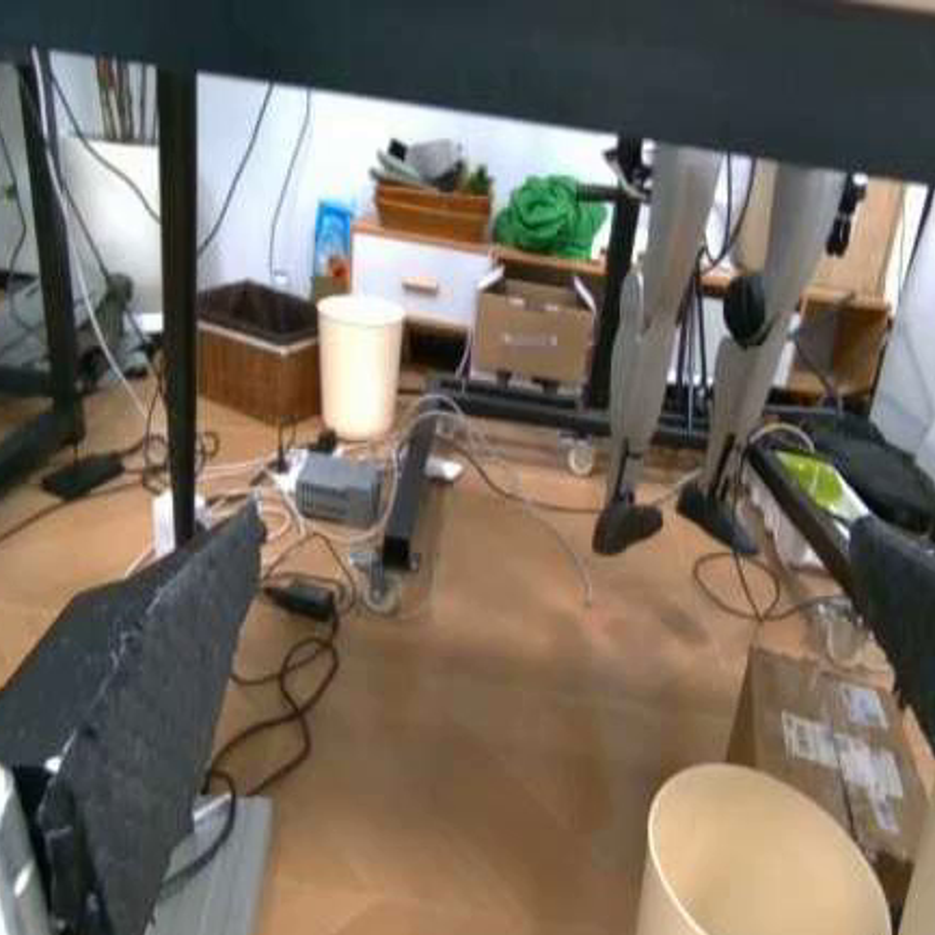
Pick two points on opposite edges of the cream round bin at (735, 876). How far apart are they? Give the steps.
Real size ≈ 23.0 cm
Edge pixels: (644, 876), (875, 876)
Apparent size = 875 - 644 = 231 px
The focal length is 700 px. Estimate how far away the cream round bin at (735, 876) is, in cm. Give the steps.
Distance from the camera = focal length × real size / apparent size = 700 × 23.0 / 231 = 69.7 cm
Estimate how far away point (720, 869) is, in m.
0.78
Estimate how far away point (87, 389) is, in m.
2.01
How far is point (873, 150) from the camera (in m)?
0.24
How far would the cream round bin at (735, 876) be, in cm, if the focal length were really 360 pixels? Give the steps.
Distance from the camera = focal length × real size / apparent size = 360 × 23.0 / 231 = 35.8 cm
